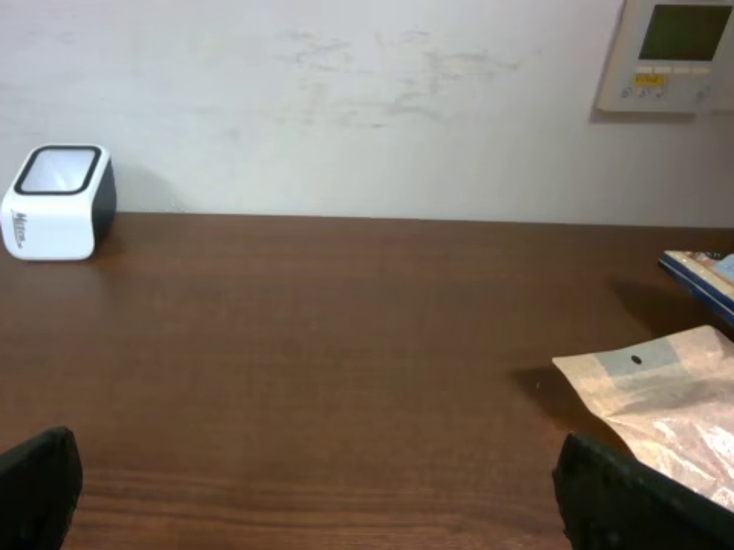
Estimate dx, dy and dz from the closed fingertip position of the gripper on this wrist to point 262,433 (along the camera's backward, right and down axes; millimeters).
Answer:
(-221, -58, 68)

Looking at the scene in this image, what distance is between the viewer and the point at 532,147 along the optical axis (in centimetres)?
61.9

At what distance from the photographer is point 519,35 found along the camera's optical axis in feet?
1.82

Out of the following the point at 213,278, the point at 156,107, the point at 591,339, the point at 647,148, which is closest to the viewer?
the point at 591,339

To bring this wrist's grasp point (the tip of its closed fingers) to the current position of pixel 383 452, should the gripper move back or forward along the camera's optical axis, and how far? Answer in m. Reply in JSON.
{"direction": "forward", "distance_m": 0.218}

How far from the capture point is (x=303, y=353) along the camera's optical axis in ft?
1.28

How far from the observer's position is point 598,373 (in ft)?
1.20

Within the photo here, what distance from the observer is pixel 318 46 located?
54.0cm

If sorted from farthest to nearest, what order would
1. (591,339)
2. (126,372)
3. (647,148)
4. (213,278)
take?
(647,148), (213,278), (591,339), (126,372)

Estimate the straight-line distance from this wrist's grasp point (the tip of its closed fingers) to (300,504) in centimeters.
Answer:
20.4

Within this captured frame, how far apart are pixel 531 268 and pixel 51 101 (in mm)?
571

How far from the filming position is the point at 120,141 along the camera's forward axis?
0.57 m

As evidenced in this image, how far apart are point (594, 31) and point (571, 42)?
2.5 centimetres

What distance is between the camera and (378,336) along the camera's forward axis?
0.42 meters

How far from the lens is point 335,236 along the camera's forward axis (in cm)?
58.2

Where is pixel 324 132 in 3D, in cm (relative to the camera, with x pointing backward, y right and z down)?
(-58.6, -5.1, -17.0)

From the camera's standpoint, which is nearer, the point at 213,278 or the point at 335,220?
the point at 213,278

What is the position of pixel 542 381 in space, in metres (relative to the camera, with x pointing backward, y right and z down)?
(-0.386, 0.130, 0.080)

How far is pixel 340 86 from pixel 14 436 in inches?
18.09

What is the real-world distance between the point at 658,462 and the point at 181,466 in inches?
11.35

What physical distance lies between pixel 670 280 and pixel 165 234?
1.798 feet

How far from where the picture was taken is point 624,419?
34.2 centimetres

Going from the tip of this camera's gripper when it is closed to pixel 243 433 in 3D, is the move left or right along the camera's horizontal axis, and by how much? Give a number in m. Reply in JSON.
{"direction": "left", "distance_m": 0.070}

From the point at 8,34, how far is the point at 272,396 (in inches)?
19.63

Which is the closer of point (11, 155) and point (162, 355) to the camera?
point (162, 355)

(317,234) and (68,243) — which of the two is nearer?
(68,243)

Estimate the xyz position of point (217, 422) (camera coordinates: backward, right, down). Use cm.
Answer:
(-31.9, -9.9, 9.7)
